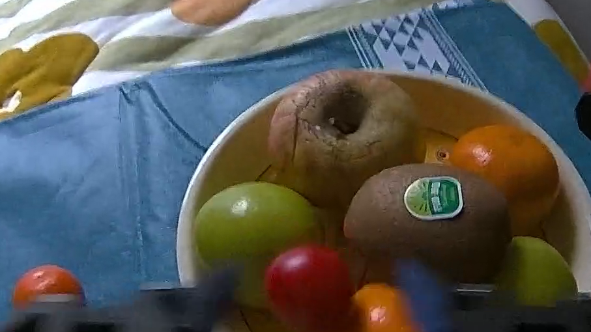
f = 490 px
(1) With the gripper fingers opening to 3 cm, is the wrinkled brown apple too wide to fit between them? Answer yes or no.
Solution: Yes
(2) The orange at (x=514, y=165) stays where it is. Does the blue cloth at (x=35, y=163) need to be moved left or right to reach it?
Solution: right
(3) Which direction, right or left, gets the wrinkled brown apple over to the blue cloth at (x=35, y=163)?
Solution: left
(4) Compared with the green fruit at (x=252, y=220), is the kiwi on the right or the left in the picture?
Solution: right
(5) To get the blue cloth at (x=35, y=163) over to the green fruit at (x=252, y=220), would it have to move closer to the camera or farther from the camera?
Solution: closer
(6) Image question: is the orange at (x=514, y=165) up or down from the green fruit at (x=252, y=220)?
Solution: up
